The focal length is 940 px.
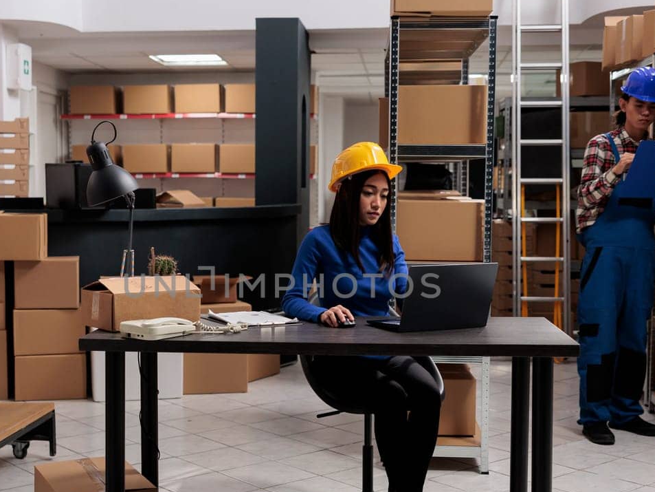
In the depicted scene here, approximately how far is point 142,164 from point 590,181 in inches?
264

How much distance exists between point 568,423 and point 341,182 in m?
2.59

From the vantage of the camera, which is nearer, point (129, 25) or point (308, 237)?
point (308, 237)

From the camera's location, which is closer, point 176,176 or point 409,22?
point 409,22

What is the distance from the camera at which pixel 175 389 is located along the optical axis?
5947 millimetres

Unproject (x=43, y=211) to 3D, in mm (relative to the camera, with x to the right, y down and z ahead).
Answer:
(-1822, -221, 5959)

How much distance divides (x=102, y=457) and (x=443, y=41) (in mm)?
2827

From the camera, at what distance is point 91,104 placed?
10906mm

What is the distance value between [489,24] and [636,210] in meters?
1.25

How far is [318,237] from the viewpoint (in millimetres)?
3552

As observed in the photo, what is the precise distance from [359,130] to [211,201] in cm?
742

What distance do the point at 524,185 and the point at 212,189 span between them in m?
4.36

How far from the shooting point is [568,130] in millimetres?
7019

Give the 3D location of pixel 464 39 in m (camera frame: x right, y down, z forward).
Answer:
(0.72, -1.08, 5.04)

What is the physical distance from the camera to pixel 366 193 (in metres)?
3.50

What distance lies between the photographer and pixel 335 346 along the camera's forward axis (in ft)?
9.16

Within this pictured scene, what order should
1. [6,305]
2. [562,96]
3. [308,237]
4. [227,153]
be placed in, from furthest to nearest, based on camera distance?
[227,153] > [562,96] > [6,305] > [308,237]

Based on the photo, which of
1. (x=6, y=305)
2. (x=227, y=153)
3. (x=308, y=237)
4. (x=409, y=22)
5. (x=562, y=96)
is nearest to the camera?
(x=308, y=237)

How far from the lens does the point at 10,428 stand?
3982 mm

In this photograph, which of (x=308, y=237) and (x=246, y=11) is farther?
(x=246, y=11)

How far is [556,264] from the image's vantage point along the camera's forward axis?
7773 mm

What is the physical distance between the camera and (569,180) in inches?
281

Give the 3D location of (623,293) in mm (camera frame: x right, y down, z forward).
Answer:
(1560, 252, 5037)
